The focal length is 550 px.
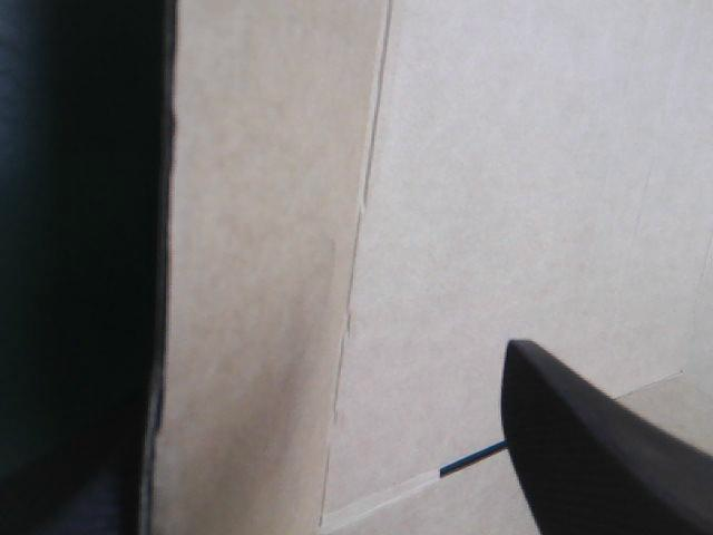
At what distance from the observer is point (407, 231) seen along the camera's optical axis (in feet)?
0.602

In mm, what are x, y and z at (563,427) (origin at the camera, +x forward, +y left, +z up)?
(90, -34, -30)

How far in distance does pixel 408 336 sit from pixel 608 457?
123 millimetres

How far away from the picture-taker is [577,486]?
85 mm

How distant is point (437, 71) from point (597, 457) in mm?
127

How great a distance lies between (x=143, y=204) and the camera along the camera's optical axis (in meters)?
0.125

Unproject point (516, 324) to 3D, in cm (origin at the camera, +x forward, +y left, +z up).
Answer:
(23.8, -7.1, -3.7)

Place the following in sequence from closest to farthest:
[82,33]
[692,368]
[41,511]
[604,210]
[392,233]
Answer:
[41,511]
[82,33]
[392,233]
[604,210]
[692,368]

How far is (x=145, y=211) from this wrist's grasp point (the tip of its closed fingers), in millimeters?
62

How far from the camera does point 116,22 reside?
113 mm

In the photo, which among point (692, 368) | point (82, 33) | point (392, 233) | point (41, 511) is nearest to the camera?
point (41, 511)

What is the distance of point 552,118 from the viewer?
0.217 metres

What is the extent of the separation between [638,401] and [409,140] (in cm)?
25.9

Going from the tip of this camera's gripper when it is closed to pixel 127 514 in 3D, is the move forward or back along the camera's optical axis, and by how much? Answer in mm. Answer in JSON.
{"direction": "back", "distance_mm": 42}

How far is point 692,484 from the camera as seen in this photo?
0.067m

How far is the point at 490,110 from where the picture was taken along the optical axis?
0.194m

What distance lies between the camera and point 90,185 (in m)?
0.118

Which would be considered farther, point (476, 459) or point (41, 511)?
point (476, 459)

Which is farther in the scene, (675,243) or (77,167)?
(675,243)

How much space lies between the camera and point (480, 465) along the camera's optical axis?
0.248m

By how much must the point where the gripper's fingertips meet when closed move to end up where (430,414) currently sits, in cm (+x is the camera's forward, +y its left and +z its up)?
(9.6, -2.9, -3.7)

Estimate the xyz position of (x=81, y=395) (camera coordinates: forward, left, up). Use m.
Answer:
(0.127, 0.062, -0.036)

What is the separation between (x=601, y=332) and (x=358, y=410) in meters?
0.162

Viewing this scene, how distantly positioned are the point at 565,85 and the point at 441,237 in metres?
0.082

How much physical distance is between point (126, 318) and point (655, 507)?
0.110m

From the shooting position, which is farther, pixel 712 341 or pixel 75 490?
pixel 712 341

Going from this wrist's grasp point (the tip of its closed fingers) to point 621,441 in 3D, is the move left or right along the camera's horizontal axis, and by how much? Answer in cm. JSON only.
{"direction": "right", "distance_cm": 3.6}
